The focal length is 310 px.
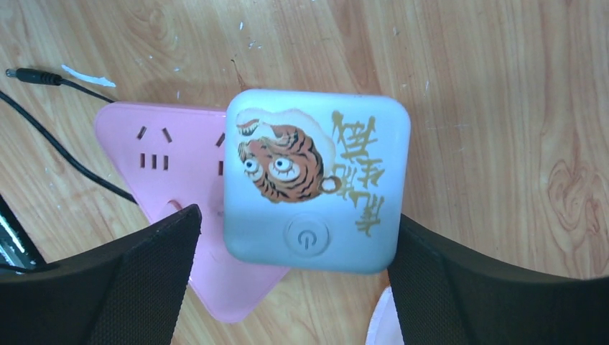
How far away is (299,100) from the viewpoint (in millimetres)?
90

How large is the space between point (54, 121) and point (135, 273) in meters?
0.17

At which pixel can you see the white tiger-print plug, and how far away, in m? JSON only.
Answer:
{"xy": [316, 180], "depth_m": 0.093}

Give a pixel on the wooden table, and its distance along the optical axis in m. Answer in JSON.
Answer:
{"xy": [467, 86], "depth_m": 0.162}

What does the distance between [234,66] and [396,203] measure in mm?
123

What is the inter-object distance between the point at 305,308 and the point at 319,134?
17.5cm

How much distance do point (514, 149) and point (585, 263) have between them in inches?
3.59

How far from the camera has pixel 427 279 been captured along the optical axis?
91mm

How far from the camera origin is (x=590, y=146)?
0.17 meters

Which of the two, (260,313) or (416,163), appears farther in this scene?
(260,313)

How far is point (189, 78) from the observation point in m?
0.18

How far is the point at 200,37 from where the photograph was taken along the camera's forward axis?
168mm

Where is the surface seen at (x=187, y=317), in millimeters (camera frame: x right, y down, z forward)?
(-90, 116, 243)

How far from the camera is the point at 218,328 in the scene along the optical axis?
0.24m

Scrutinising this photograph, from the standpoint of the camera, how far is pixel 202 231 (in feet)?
0.53

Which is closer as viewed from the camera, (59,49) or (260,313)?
(59,49)

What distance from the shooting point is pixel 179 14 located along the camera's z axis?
166mm

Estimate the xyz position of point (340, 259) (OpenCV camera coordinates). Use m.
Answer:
(0.012, 0.028, 0.097)

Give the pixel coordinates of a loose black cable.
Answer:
(62,150)

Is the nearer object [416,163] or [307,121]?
[307,121]
